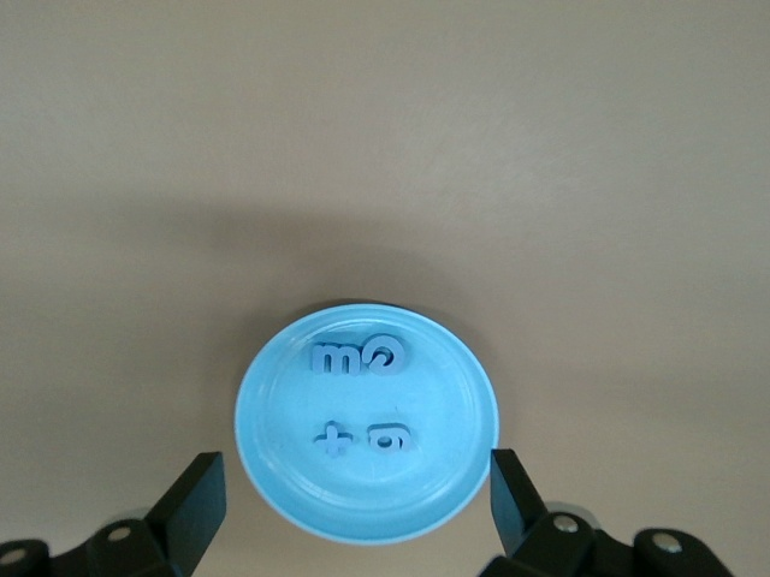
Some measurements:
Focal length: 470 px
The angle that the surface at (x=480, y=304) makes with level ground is 0 degrees.
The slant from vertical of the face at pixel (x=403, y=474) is 80 degrees.
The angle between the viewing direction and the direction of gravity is 12 degrees.
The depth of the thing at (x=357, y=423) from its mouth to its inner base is 21 mm.
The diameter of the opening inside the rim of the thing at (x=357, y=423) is 185 mm.
